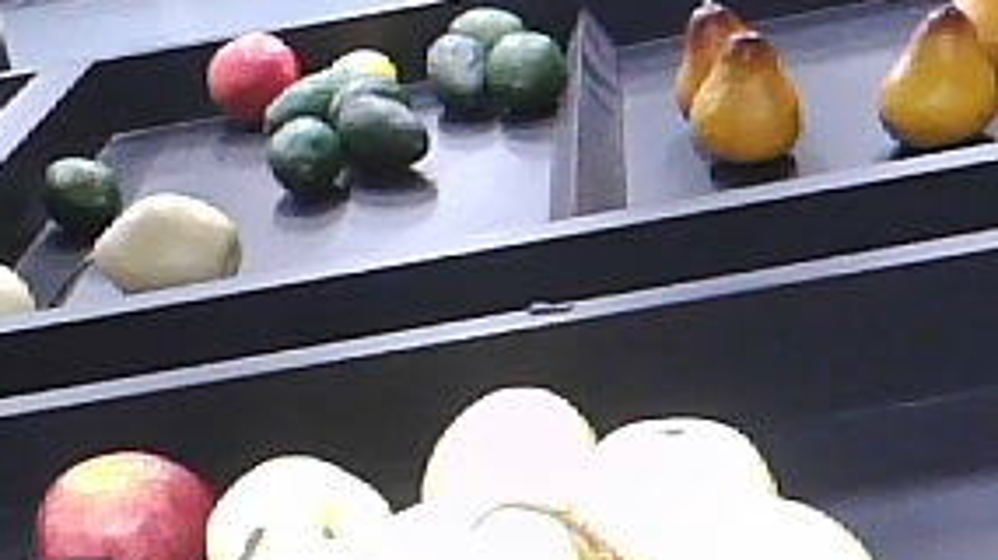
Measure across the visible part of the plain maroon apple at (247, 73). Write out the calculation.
True size ≈ 8.0 cm
Endpoints: (218, 108), (278, 39)
Size in pixels = √((278 - 218)² + (108 - 39)²) = 91 px
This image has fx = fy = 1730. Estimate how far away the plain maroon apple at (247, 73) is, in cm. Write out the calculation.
Depth = focal length × true size / size in pixels = 1730 × 8.0 / 91 = 152.1 cm
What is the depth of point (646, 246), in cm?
89.5
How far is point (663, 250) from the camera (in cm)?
89.6
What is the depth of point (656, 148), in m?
1.265
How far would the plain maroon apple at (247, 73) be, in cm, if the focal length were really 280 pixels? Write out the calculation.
Depth = focal length × true size / size in pixels = 280 × 8.0 / 91 = 24.6 cm
